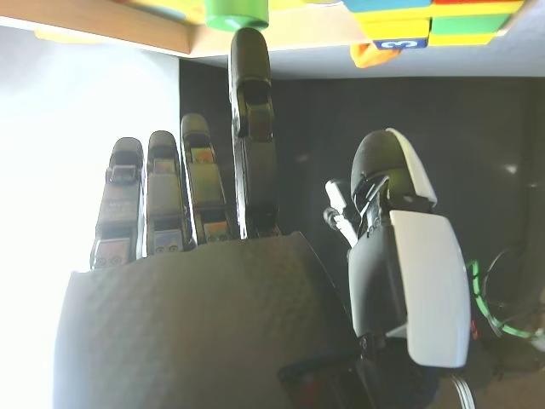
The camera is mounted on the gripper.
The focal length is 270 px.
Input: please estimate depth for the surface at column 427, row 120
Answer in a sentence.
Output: Its depth is about 0.592 metres.
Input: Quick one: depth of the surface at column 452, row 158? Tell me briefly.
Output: 0.600 metres from the camera.
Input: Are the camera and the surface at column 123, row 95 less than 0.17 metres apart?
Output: No
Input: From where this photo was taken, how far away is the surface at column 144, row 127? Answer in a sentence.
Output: The surface at column 144, row 127 sits about 0.406 metres away.
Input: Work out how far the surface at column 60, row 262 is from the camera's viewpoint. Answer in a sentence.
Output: The depth is 0.370 metres.
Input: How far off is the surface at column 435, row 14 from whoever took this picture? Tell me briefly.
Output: Looks like 0.104 metres.
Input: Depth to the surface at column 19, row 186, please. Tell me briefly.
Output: 0.319 metres or so.
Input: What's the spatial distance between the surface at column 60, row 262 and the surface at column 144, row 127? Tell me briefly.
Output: Roughly 0.228 metres.
